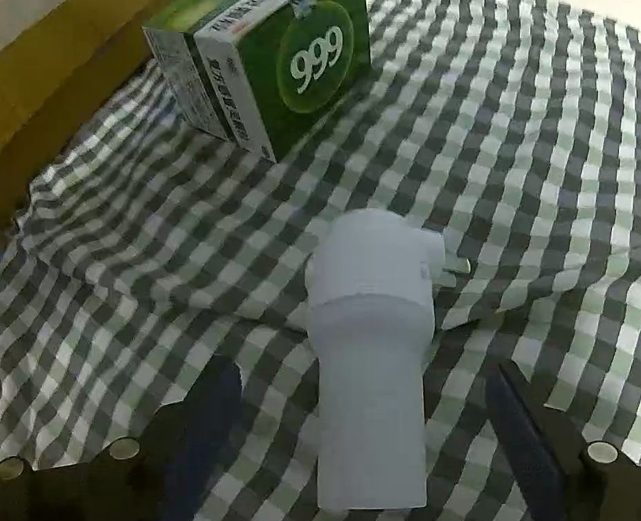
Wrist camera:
- Which object, the surface at (544, 224) or the surface at (601, 30), has more distance to the camera? Answer in a sentence.
- From the camera's viewpoint, the farther of the surface at (544, 224) and the surface at (601, 30) is the surface at (601, 30).
- The surface at (104, 208) from the surface at (543, 481), distance? Reply in plain English.
- Straight-line distance, the surface at (104, 208) to the surface at (543, 481): 24 centimetres.
- Tell me which of the surface at (295, 278) and the surface at (543, 481) is more distant from the lens. Answer in a sentence.
- Of the surface at (295, 278) and the surface at (543, 481), the more remote from the camera is the surface at (295, 278).
- How far apart, point to point, are the surface at (295, 278) and the surface at (601, 30)? Answer in a sentence.
- The distance of the surface at (295, 278) from the surface at (601, 30) is about 26 centimetres.
- I want the one farther from the camera, the surface at (104, 208) or the surface at (619, 264). Answer in a sentence.
- In this photo, of the surface at (104, 208) and the surface at (619, 264), the more distant one is the surface at (104, 208).
